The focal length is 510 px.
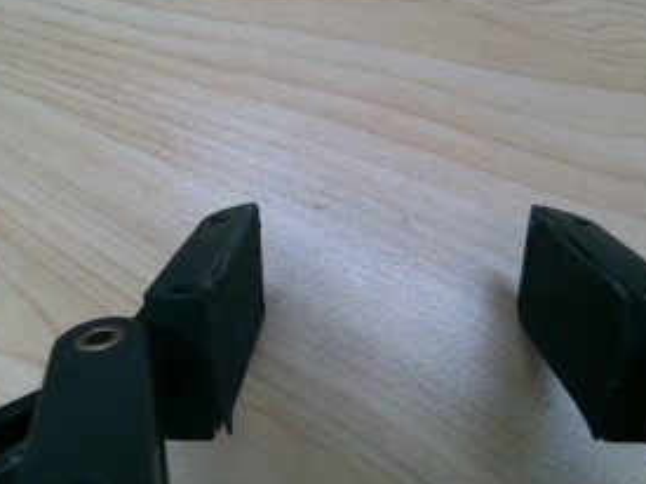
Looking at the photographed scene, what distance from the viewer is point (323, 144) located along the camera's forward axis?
128 millimetres

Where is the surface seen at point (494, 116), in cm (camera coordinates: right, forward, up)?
(4.5, 13.0, 3.3)

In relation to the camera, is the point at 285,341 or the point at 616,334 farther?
the point at 285,341

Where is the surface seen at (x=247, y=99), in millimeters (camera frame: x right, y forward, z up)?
(-20, 136, 38)

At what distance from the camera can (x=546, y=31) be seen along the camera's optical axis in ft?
0.473

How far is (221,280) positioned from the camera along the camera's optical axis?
7.1 cm

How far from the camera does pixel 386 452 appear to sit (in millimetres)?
94

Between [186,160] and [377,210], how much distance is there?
4.9 centimetres

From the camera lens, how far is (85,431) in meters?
0.053

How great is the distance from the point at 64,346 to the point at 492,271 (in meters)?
0.082

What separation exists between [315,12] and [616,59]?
0.088 m

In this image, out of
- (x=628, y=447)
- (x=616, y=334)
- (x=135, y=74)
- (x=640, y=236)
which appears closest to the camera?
(x=616, y=334)

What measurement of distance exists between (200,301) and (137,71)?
0.101m

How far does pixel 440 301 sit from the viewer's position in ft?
0.350

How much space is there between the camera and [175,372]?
6.9cm

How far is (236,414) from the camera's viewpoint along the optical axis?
0.100m

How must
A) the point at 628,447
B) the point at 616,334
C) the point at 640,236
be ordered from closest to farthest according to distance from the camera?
the point at 616,334
the point at 628,447
the point at 640,236

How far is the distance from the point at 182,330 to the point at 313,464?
43 millimetres

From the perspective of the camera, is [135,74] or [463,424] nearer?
[463,424]

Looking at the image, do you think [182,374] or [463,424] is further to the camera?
[463,424]

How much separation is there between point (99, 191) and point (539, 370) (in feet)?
0.347

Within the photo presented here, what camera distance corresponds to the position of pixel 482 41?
0.143m

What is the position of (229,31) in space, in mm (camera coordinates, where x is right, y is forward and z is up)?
(-27, 149, 61)
